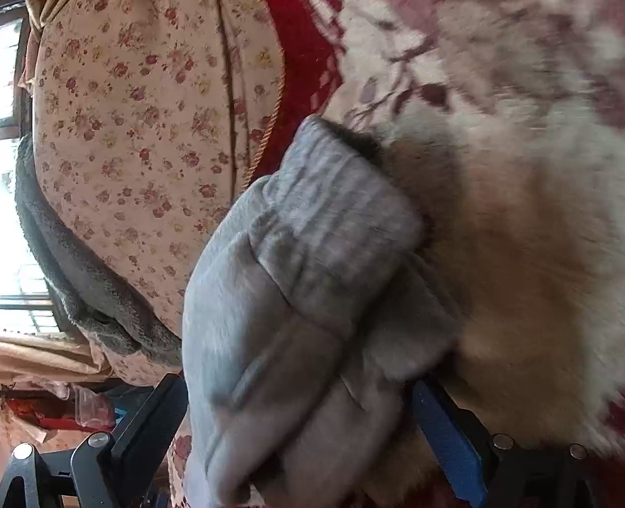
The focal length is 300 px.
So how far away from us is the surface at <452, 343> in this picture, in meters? around 0.101 m
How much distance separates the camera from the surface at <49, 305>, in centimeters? around 108.4 cm
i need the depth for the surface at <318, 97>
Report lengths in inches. around 12.0 in
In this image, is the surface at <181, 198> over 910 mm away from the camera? no
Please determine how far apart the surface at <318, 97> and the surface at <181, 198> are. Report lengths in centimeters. around 30.6 cm
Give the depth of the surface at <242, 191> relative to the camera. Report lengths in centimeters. around 45.9 cm
